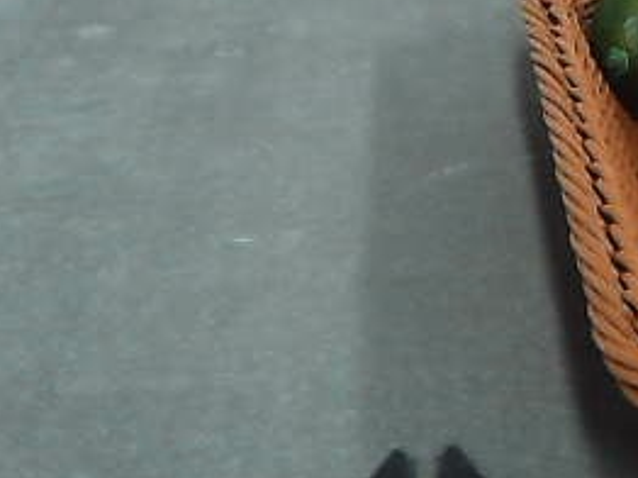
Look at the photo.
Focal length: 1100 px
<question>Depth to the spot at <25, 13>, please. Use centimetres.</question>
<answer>Approx. 56.8 cm.</answer>
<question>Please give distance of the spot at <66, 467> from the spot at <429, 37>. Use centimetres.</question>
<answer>Approx. 28.2 cm.</answer>
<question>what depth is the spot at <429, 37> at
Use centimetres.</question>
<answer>Approx. 50.4 cm.</answer>
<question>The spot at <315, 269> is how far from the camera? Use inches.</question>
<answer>Approx. 14.1 in.</answer>
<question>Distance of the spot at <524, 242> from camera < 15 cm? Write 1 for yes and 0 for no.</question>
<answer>0</answer>
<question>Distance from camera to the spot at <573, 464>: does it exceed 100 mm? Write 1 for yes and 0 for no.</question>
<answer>1</answer>
